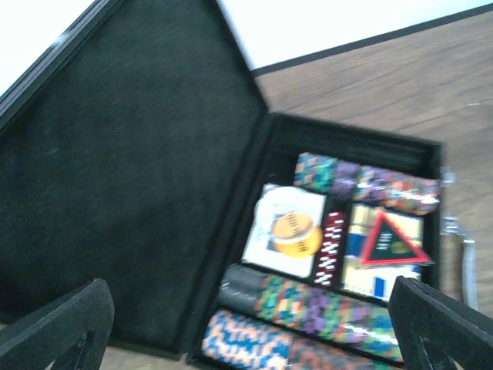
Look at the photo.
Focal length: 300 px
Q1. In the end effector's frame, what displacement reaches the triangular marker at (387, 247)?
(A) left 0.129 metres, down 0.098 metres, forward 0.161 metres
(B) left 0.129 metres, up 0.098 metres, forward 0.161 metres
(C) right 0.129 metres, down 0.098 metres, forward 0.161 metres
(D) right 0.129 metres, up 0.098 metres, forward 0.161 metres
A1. C

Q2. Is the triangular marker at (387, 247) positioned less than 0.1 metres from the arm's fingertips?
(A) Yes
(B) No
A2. B

